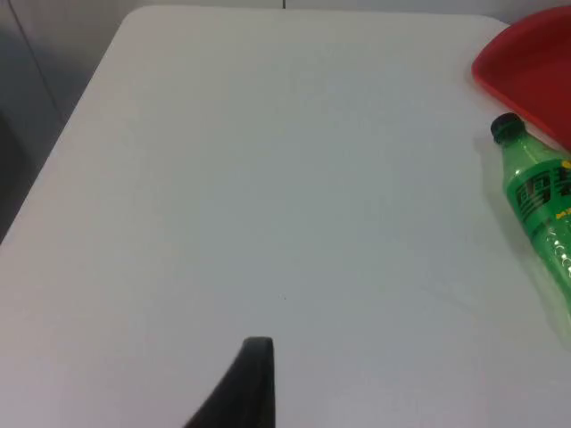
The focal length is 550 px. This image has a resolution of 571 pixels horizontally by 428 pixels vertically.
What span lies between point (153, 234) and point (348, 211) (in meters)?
0.180

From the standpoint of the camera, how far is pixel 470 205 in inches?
20.25

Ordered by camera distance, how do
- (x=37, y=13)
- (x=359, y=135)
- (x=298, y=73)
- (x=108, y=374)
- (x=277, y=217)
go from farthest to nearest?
(x=37, y=13) > (x=298, y=73) > (x=359, y=135) > (x=277, y=217) > (x=108, y=374)

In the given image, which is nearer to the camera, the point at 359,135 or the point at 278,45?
the point at 359,135

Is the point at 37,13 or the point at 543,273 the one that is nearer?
the point at 543,273

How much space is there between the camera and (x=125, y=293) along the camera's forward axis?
0.459 metres

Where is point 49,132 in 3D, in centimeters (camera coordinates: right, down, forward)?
(-42.1, -16.1, 97.1)

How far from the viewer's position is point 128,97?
626mm

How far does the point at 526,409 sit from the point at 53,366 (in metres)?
0.348

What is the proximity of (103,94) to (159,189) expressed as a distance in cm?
17.2

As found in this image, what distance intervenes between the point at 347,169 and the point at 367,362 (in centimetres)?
20.6

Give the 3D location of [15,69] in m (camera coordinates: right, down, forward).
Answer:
(-0.426, -0.240, 0.861)

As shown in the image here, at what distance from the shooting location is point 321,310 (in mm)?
446

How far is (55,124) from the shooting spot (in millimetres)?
953

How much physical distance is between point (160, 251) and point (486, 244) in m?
0.289

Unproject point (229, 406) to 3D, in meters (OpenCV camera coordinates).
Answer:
(-0.009, 0.029, 0.086)

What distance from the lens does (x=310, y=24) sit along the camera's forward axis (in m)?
0.718

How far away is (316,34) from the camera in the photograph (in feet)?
2.304

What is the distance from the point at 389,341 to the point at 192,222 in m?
0.208

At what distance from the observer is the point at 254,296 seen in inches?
17.93

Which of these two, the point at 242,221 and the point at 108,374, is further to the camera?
the point at 242,221

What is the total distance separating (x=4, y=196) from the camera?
1009mm

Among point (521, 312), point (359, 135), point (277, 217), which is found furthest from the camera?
point (359, 135)
